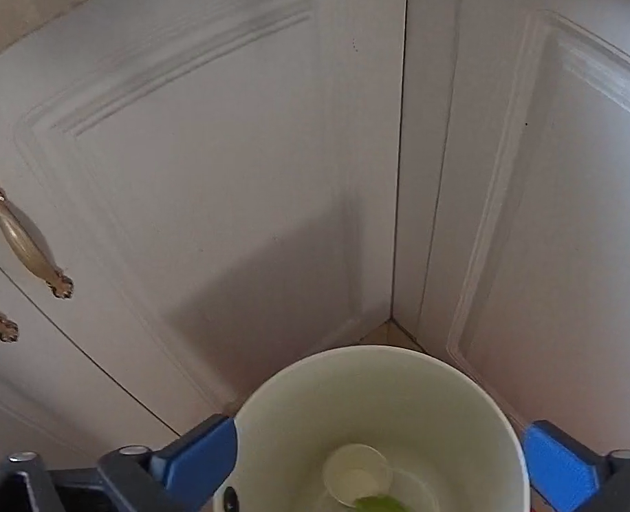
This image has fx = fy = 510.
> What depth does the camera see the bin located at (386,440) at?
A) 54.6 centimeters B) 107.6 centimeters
A)
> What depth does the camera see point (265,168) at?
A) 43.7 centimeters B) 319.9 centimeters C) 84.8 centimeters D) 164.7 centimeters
A)
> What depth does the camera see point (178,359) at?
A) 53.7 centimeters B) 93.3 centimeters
A)
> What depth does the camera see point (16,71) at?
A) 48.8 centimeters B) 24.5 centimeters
B)
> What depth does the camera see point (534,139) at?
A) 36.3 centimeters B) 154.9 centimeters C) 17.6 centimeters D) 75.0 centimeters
A)
